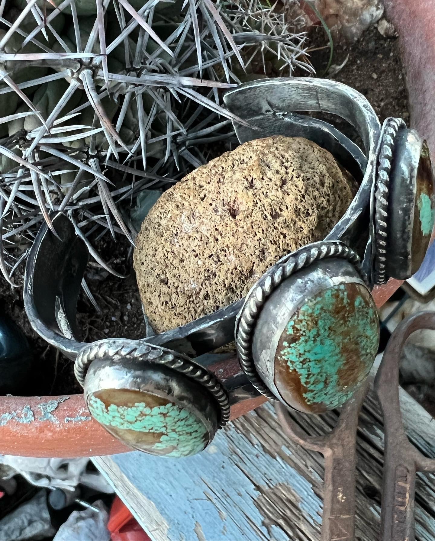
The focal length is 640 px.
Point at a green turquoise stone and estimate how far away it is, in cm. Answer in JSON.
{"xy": [327, 349], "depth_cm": 9.8}
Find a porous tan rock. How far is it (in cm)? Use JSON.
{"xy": [234, 225], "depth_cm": 12.6}
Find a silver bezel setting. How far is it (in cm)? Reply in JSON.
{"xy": [383, 194], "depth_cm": 10.3}
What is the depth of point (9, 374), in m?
0.16
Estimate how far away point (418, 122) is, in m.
0.16
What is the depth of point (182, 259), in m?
0.13
